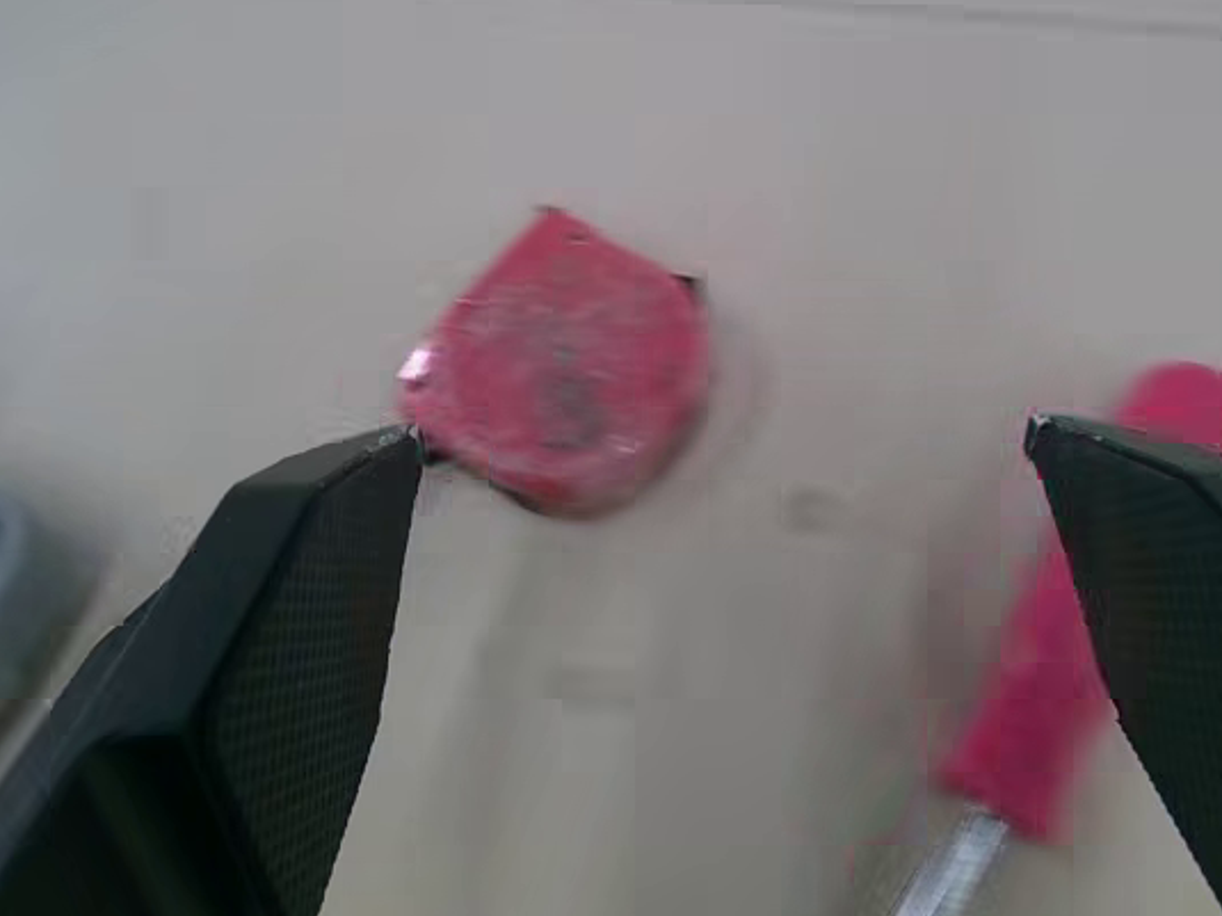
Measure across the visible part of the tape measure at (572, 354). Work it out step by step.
Real span ≈ 5.8 cm
Opposite edges: (495, 484), (635, 251)
Apparent span = √((635 − 495)² + (484 − 251)²) = 272 px
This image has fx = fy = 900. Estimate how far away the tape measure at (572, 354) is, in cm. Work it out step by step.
Distance = focal length × real span / apparent span = 900 × 5.8 / 272 = 19.2 cm
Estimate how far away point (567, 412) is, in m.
0.18
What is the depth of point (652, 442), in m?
0.18
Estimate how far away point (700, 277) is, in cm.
21.1
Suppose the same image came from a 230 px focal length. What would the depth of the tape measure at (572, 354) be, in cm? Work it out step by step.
Distance = focal length × real span / apparent span = 230 × 5.8 / 272 = 4.9 cm
